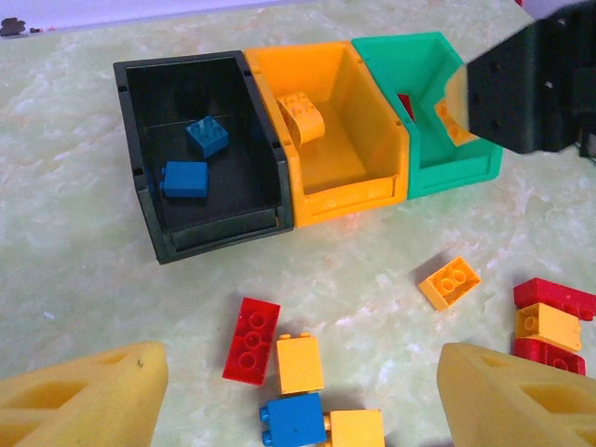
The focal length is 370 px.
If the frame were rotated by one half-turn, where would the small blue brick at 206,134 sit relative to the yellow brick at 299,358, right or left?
Right.

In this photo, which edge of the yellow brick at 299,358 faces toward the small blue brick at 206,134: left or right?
Left.

